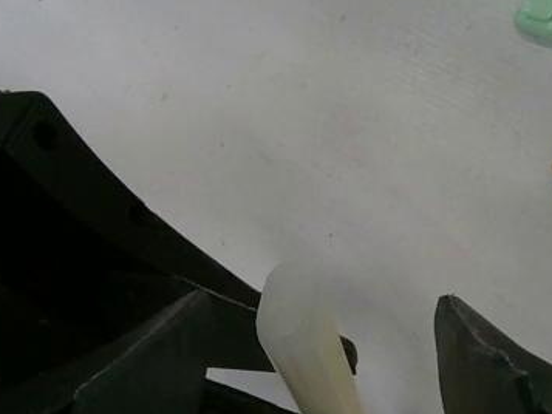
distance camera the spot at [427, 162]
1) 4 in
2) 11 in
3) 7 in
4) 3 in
2
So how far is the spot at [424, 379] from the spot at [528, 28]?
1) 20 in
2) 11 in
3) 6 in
3
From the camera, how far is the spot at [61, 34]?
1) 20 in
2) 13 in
1
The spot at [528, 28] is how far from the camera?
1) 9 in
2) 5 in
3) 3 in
1
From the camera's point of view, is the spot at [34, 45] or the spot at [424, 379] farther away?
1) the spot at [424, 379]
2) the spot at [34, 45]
2
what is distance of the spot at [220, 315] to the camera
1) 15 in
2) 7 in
2
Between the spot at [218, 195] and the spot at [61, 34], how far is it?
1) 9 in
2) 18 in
1
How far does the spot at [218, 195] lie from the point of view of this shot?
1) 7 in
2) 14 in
2
